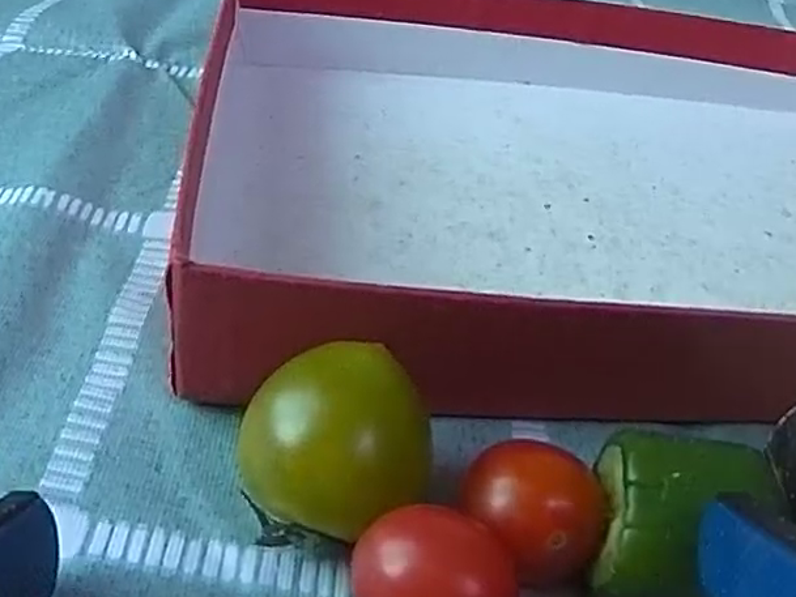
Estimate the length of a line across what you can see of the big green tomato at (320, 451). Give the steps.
True size ~ 3.5 cm
Opposite edges: (247, 497), (417, 392)
Apparent size = sqrt((417 - 247)**2 + (497 - 392)**2) = 200 px
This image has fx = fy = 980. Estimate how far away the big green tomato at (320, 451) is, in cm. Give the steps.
Depth = focal length * true size / apparent size = 980 * 3.5 / 200 = 17.1 cm
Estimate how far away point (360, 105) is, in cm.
32.2
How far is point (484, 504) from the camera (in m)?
0.161
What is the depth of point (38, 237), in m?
0.238
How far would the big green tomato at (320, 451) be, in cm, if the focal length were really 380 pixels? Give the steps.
Depth = focal length * true size / apparent size = 380 * 3.5 / 200 = 6.7 cm
